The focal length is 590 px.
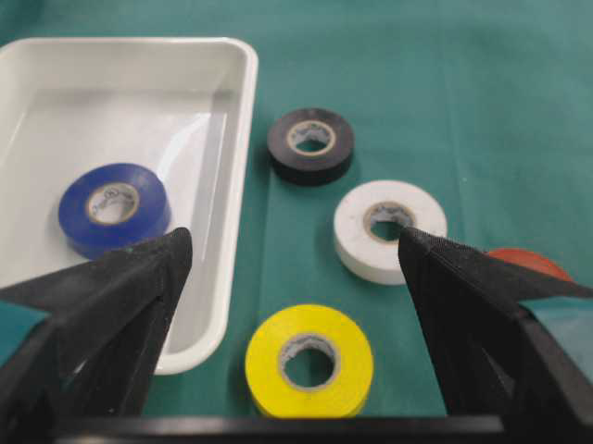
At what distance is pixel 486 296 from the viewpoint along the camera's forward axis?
10.8 centimetres

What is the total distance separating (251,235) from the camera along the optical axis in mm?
421

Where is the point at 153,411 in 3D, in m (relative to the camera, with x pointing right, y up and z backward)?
(-0.080, -0.115, -0.349)

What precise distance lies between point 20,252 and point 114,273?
33.5cm

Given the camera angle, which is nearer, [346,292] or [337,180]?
[346,292]

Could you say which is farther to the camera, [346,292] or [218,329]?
[346,292]

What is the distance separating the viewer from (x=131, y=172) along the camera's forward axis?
427 mm

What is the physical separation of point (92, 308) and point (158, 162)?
0.374 metres

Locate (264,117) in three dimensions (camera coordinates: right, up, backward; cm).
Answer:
(-2.0, 8.3, -49.3)

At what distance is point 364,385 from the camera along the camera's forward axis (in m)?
0.333

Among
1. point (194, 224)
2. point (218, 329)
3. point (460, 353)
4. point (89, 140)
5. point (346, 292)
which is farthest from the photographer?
point (89, 140)

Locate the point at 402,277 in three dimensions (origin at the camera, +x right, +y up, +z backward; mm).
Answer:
(75, -40, -386)

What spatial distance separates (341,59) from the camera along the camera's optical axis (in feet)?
1.754

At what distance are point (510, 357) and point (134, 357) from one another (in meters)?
0.079

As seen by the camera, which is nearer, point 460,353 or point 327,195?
point 460,353

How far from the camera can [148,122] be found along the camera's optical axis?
49.2 centimetres

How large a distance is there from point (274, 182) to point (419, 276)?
1.011 ft

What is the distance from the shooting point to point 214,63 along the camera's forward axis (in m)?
0.497

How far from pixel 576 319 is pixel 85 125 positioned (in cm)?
46.1

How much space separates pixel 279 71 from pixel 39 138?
212mm

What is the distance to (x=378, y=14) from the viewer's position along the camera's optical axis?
0.573 m

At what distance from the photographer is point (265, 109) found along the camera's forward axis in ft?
1.635

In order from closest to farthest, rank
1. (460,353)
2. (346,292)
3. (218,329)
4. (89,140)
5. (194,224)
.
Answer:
1. (460,353)
2. (218,329)
3. (346,292)
4. (194,224)
5. (89,140)
